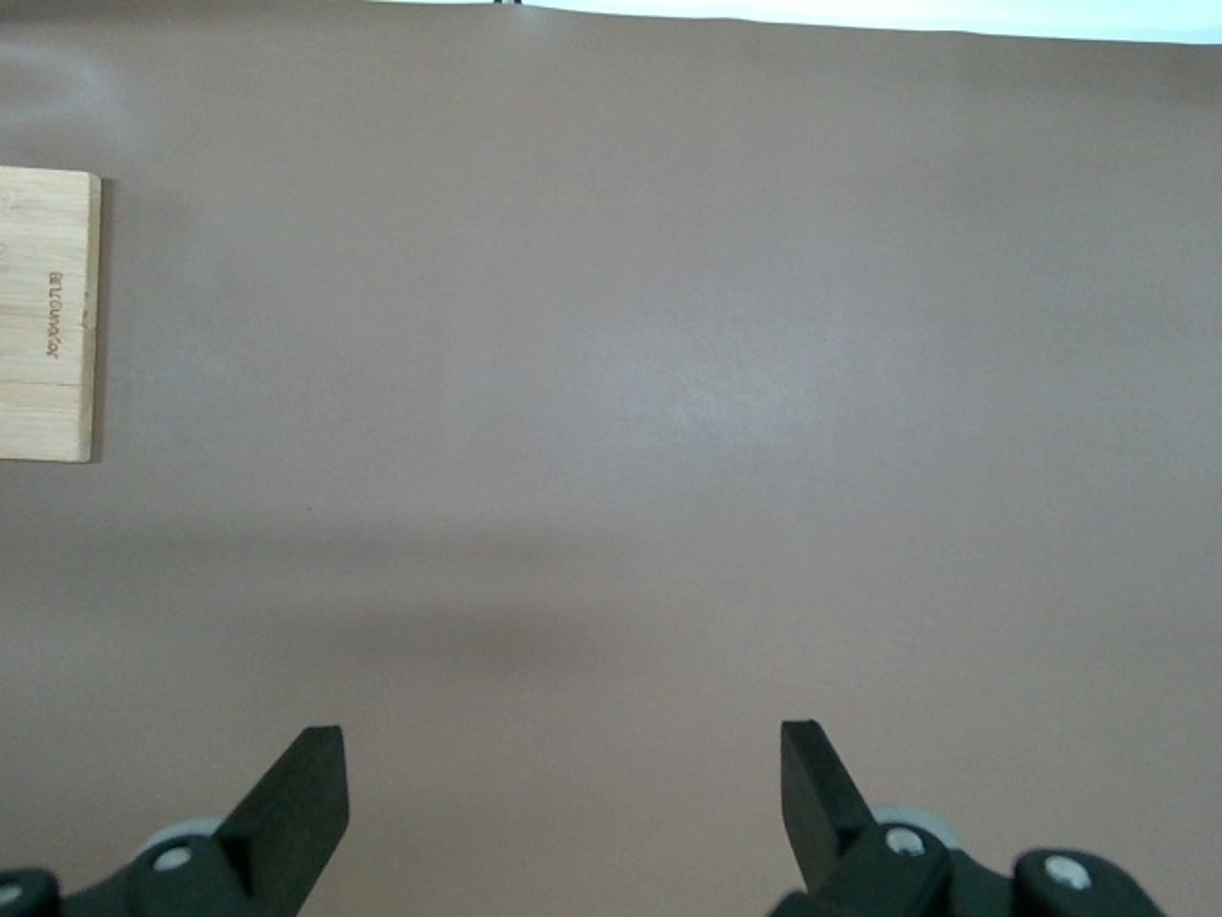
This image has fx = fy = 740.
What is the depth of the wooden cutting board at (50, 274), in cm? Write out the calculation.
Actual size ≈ 23.6 cm
Opposite edges: (50, 170), (50, 459)
Size in pixels = 459 − 170 = 289 px
Depth = focal length × actual size ÷ size in pixels = 740 × 23.6 ÷ 289 = 60.4 cm
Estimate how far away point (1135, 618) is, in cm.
63.8
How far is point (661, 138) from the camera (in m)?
0.621
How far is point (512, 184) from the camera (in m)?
0.620
